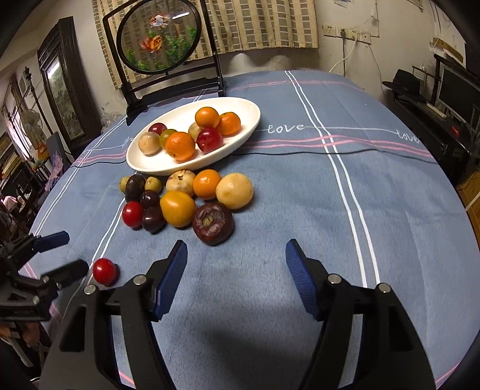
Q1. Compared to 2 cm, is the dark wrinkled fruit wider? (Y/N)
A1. Y.

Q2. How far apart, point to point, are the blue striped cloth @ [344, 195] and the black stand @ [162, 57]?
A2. 62.9 cm.

